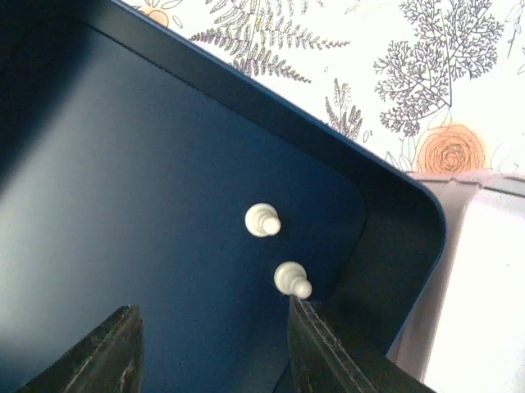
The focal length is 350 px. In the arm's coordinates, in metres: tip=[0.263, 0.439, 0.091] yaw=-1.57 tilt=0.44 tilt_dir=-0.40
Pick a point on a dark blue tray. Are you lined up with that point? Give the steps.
Dark blue tray: at (78, 149)
Spot straight below the gripper: (198, 263)
Gap right in the picture ≈ -0.054 m
Gap up in the picture ≈ 0.055 m
Picture right, in the arm's axes = (cos(yaw), sin(yaw)) = (cos(-1.57), sin(-1.57)) = (0.001, -1.000)
Picture up, in the arm's axes = (-sin(yaw), cos(yaw)) = (1.000, 0.001)
Move = gap right × picture right + gap up × picture up = -0.054 × (0.001, -1.000) + 0.055 × (1.000, 0.001) = (0.055, 0.054) m
Goal = tip + move = (0.263, 0.439) + (0.055, 0.054) = (0.318, 0.493) m
Distance to move = √(0.055² + 0.054²) = 0.077 m
Lined up (within 0.02 m)? 0.077 ≥ 0.02, so no
